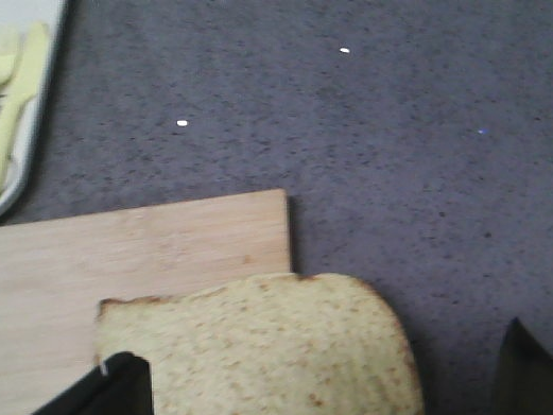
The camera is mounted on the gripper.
How much do I need to move up or down, in my own frame, to center the gripper on the bread at [282, 394]?
A. up by 7.5 cm
B. down by 7.5 cm
B. down by 7.5 cm

Exercise: find the lateral displacement from the fingertips to the bread at [282, 394].
Left by 1.6 cm

Distance the end effector must still advance to draw level with the bread at [282, 394]?
A. 9.8 cm
B. 18.3 cm
A. 9.8 cm

